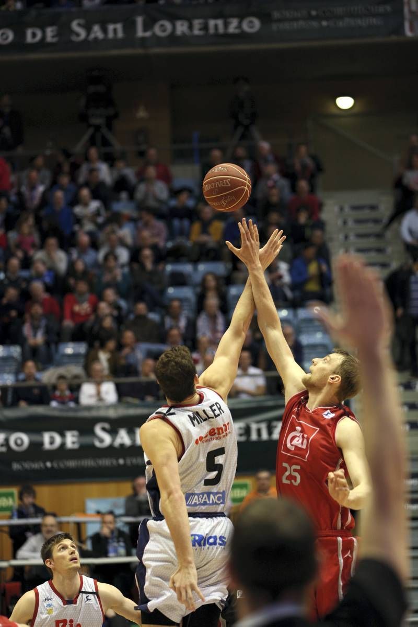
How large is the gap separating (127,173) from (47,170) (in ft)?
5.93

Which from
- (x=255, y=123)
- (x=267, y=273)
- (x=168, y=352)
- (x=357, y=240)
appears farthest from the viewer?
(x=255, y=123)

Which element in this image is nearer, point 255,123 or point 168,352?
point 168,352

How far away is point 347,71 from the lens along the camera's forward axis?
2108 centimetres

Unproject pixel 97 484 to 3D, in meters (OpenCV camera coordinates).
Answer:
(-1.42, 2.18, 12.03)

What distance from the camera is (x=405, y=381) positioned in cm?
1423

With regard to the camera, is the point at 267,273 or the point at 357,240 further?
the point at 357,240

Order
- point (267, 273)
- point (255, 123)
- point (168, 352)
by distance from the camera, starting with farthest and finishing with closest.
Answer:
point (255, 123) → point (267, 273) → point (168, 352)

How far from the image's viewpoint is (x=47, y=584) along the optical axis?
21.5 ft

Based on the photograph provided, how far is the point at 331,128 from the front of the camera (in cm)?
2239

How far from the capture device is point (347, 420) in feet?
17.0

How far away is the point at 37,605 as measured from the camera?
643cm

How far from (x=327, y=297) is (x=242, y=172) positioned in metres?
8.64

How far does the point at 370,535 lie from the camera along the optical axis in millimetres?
2049

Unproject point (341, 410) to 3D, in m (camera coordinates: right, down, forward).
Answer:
(0.74, 0.54, 5.29)

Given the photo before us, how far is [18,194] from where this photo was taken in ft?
58.7

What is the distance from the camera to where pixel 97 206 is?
56.6ft

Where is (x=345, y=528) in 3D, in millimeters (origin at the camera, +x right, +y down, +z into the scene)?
(741, 1172, 5148)

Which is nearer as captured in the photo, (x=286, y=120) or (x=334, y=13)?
(x=334, y=13)

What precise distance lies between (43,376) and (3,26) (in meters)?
8.33

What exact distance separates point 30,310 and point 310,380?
32.7ft

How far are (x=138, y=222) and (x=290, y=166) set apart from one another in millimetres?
3250

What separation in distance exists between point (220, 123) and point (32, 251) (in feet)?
24.6
